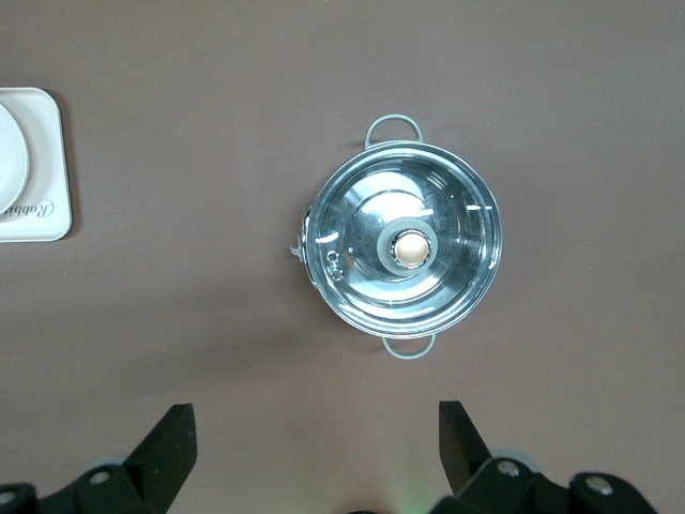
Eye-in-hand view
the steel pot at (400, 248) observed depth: 46 centimeters.
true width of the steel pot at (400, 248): 24 centimeters.
